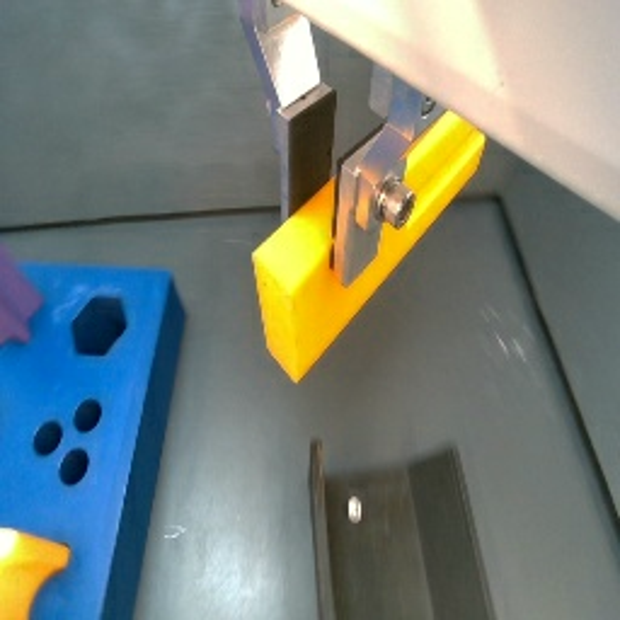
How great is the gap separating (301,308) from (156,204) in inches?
11.82

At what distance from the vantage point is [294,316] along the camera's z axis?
0.138 metres

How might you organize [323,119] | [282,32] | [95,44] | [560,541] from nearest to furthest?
[282,32]
[323,119]
[560,541]
[95,44]

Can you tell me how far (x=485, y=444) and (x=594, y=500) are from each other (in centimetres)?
8.3

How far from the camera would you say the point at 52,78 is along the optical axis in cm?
35.4

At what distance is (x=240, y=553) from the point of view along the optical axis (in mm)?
272

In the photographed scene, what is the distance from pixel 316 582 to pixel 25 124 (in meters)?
0.404

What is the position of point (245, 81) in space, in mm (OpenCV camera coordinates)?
(-55, -167, 363)

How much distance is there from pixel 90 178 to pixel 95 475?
237mm

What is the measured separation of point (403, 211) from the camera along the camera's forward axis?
10.5cm

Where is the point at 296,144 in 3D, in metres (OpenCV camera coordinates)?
(-0.002, -0.043, 0.128)

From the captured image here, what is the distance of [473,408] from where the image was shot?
0.317m

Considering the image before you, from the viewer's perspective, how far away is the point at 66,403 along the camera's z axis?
10.37 inches

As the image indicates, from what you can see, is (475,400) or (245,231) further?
(245,231)

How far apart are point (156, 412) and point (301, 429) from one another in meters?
0.113

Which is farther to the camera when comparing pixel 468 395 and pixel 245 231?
pixel 245 231

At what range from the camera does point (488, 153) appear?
0.389 meters

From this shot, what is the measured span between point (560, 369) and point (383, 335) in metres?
0.156

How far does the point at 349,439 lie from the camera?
0.306m

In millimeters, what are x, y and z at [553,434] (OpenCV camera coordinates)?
(205, 75, 308)

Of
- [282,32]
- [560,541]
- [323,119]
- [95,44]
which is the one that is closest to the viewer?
[282,32]

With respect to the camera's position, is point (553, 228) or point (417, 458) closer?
point (417, 458)

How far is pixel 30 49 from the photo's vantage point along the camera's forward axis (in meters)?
0.347
